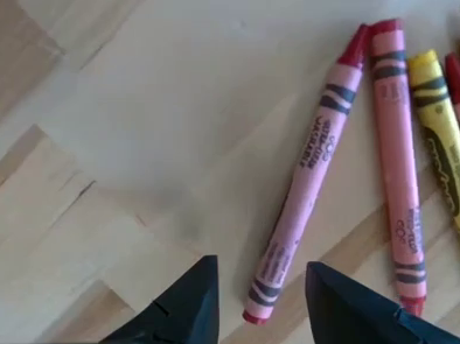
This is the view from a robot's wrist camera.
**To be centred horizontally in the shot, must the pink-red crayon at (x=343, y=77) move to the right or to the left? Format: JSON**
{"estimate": "left"}

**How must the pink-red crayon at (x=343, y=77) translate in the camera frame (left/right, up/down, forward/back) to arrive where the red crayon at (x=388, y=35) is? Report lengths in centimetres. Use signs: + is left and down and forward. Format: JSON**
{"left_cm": -1.1, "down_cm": -1.1, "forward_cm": -0.2}

